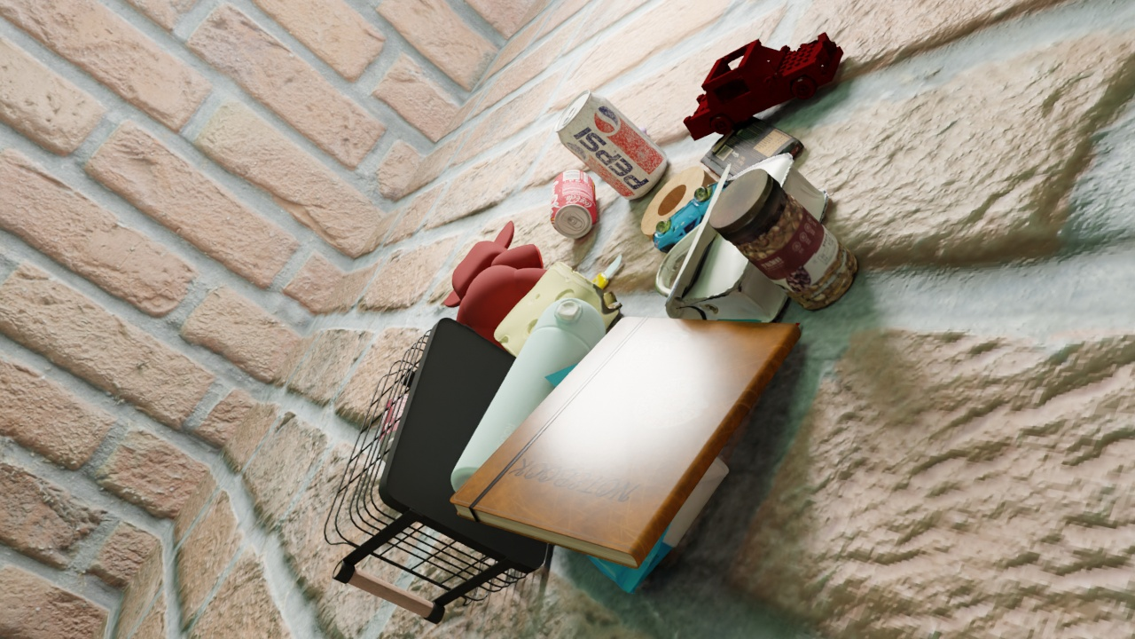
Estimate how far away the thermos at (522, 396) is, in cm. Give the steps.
Opposite edges: (610, 320), (452, 488)
Actual size parallel to the image plane ≈ 19.6 cm
Apparent size = √((610 - 452)² + (488 - 320)²) = 231 px
Focal length ≈ 810 px
Depth = focal length · actual size / apparent size = 810 · 19.6 / 231 = 68.7 cm
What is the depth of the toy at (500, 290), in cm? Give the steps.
Opposite edges: (514, 228), (456, 320)
Actual size parallel to the image plane ≈ 14.3 cm
Apparent size = √((514 - 456)² + (320 - 228)²) = 109 px
Depth = focal length · actual size / apparent size = 810 · 14.3 / 109 = 106.3 cm
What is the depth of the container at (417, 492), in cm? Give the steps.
Opposite edges: (442, 318), (440, 621)
Actual size parallel to the image plane ≈ 28.6 cm
Apparent size = √((442 - 440)² + (621 - 318)²) = 303 px
Depth = focal length · actual size / apparent size = 810 · 28.6 / 303 = 76.5 cm
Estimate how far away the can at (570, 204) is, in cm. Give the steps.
Opposite edges: (573, 169), (573, 239)
Actual size parallel to the image plane ≈ 9.7 cm
Apparent size = 239 - 169 = 70 px
Depth = focal length · actual size / apparent size = 810 · 9.7 / 70 = 112.2 cm
